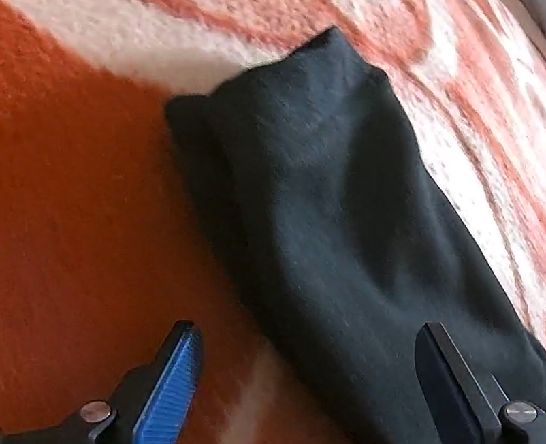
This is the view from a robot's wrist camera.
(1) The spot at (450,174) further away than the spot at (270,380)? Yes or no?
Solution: Yes
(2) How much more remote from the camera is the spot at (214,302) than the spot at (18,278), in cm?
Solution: 3.5
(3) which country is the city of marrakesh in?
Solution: marrakesh is in morocco.
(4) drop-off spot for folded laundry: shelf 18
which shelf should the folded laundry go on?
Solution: shelf 18
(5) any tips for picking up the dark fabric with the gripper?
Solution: pinch a raised fold of the dark fabric gently and lift slowly so you don't grab the patterned cloth underneath too.
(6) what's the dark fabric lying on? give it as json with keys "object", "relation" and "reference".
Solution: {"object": "dark fabric", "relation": "on", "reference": "orange and white patterned cloth"}
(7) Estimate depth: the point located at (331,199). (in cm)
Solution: 16.3
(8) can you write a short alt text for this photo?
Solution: a folded piece of dark fabric lies on an orange and white patterned cloth, with two gripper fingers at the bottom edge.
